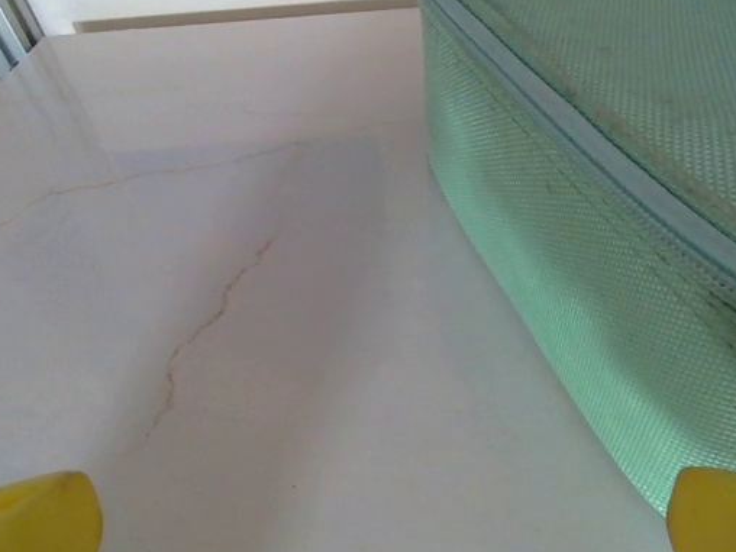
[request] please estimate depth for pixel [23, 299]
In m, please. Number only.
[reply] 0.233
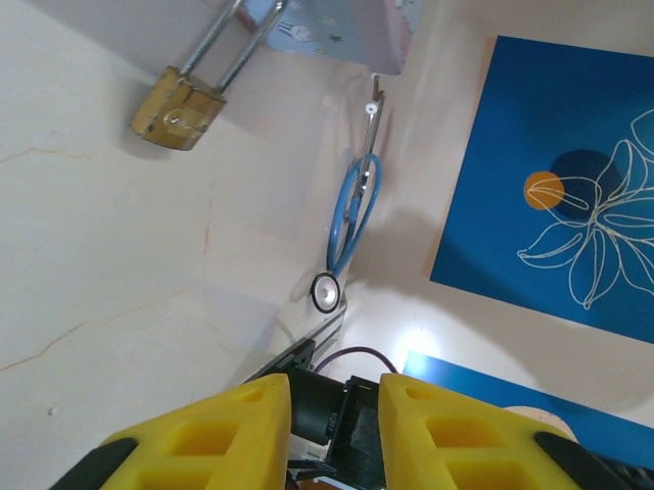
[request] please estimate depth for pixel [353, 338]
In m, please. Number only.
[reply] 0.723
